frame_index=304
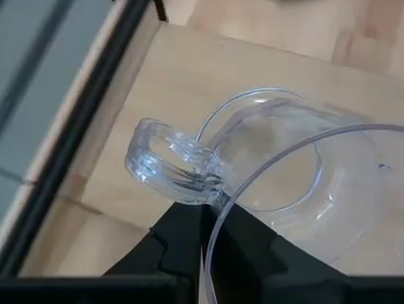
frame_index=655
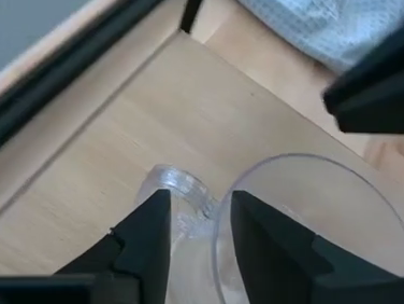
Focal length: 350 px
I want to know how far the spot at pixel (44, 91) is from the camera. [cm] 22.0 cm
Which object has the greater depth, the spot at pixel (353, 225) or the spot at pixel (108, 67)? the spot at pixel (108, 67)
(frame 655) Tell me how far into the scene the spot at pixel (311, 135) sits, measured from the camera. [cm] 23.5 cm
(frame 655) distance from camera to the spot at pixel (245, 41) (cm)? 31.3 cm
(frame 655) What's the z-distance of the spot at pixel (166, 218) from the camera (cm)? 8.5 cm
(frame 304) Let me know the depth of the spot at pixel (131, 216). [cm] 29.3 cm
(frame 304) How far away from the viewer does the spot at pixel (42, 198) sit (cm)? 33.2 cm
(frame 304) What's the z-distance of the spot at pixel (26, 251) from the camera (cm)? 33.1 cm
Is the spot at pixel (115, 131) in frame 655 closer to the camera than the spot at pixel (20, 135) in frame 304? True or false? true
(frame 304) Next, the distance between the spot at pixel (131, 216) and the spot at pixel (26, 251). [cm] 12.8 cm
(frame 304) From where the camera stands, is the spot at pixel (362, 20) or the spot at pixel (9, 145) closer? the spot at pixel (362, 20)
